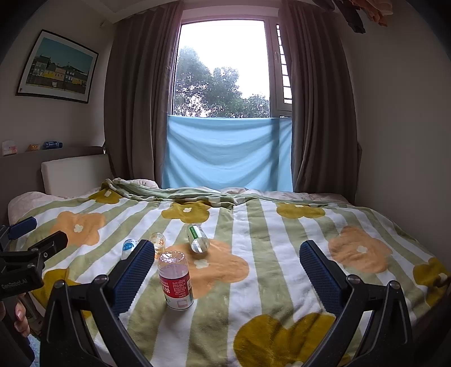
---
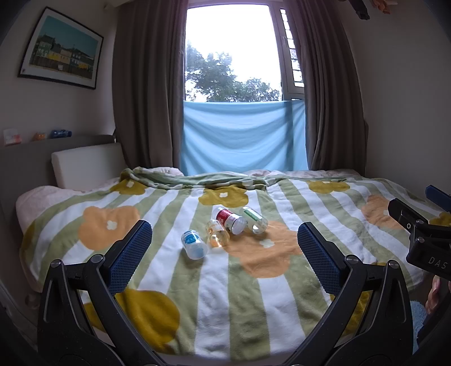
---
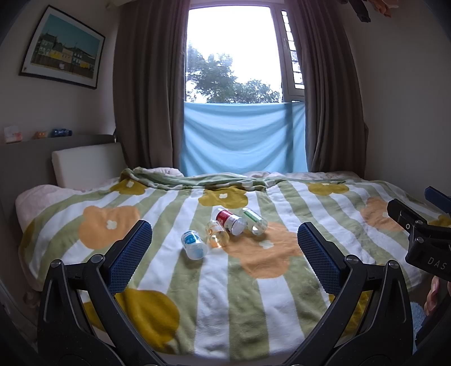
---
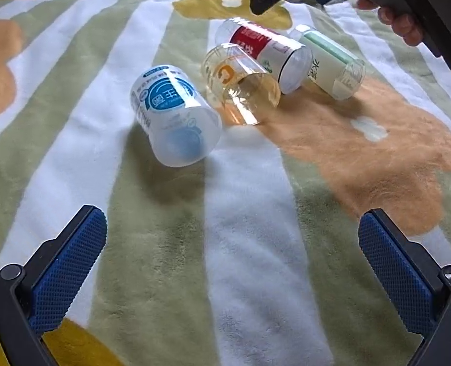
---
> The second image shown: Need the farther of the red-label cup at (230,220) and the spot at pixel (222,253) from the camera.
The red-label cup at (230,220)
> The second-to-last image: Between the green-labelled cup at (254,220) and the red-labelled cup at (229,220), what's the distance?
3.2 inches
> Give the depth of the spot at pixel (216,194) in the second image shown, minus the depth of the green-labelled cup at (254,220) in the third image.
13.4 inches
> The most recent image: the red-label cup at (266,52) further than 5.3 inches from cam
Yes
